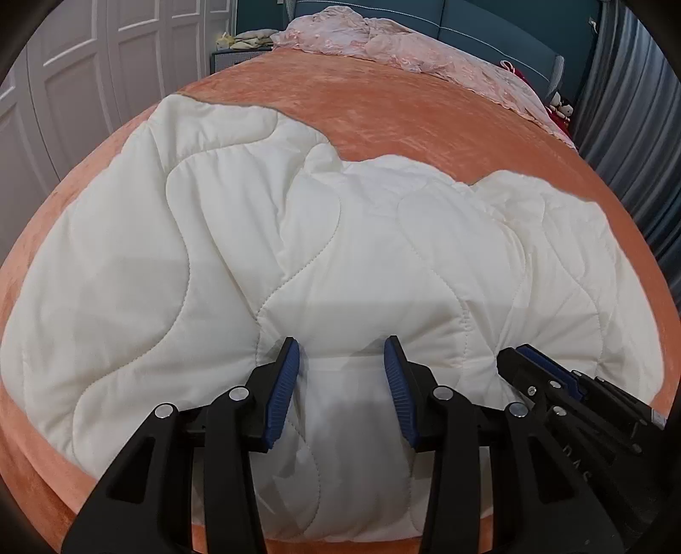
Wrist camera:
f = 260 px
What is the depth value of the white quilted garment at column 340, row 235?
The white quilted garment at column 340, row 235 sits about 0.140 m away.
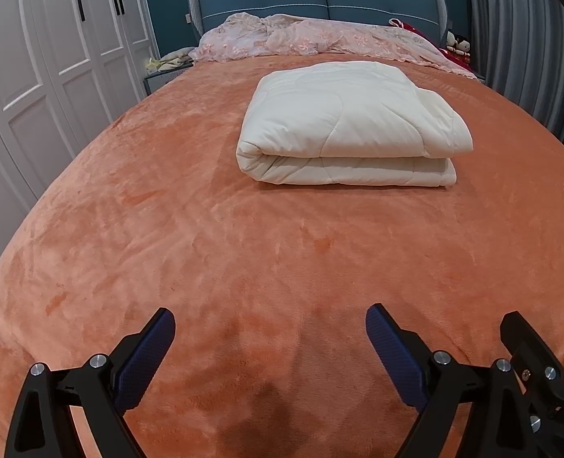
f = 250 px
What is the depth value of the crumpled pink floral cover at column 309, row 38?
The crumpled pink floral cover at column 309, row 38 sits about 1.047 m away.
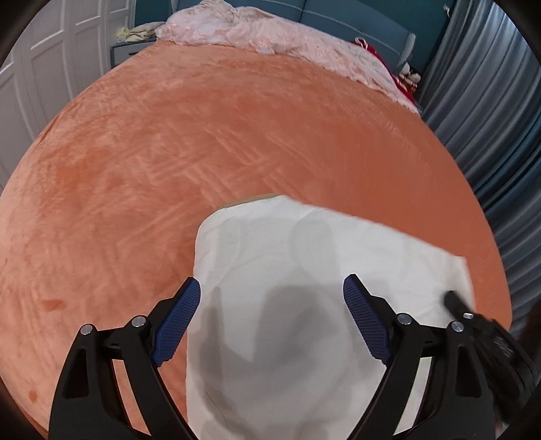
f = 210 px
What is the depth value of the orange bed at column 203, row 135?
The orange bed at column 203, row 135 sits about 0.349 m away.
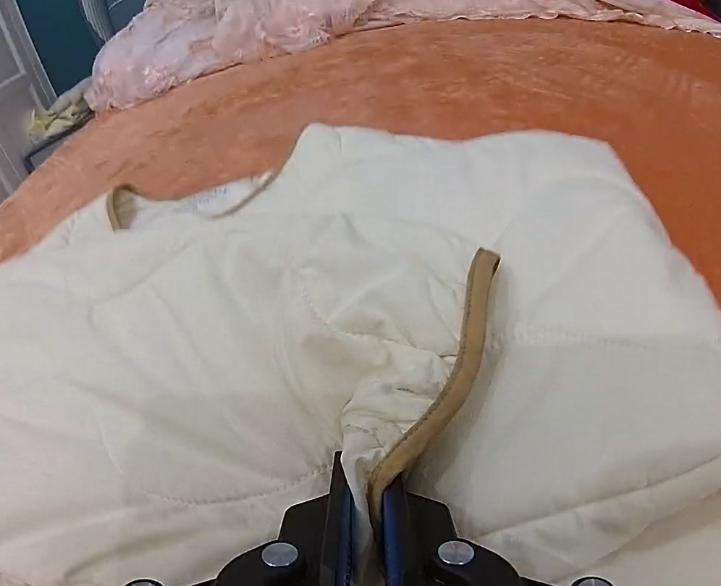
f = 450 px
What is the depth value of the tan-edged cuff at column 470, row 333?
The tan-edged cuff at column 470, row 333 sits about 0.123 m away.
